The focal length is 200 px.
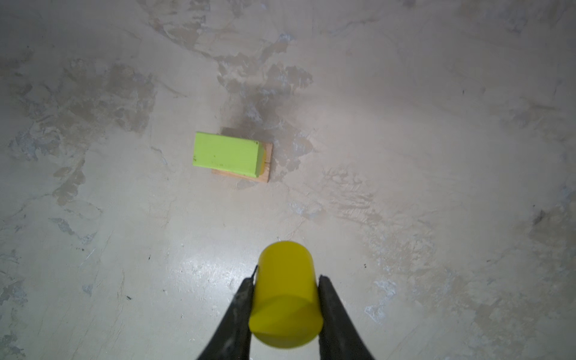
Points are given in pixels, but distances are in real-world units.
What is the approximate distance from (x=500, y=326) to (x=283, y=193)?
338mm

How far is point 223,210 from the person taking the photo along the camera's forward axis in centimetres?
28.4

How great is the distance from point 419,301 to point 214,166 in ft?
1.03

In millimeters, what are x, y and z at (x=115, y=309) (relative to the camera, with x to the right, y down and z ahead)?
(-250, 183, 299)

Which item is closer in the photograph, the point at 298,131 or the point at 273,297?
the point at 273,297

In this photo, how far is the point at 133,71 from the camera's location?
28.1 cm

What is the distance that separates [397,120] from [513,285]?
25.8 centimetres

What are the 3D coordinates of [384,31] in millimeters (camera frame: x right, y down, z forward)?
(129, -178, 263)

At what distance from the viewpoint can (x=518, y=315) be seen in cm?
27.2

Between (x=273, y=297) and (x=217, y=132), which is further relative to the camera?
(x=217, y=132)

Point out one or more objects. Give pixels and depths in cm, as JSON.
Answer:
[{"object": "short yellow cylinder", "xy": [285, 296], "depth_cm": 7.7}]

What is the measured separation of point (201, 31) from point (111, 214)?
10.76 inches

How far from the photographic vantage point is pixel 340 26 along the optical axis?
265mm

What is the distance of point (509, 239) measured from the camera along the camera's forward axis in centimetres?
26.8

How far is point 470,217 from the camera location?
0.881 feet

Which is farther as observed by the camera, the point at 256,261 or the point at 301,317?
the point at 256,261

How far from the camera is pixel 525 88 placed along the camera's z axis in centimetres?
25.8

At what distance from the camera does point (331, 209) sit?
0.28m
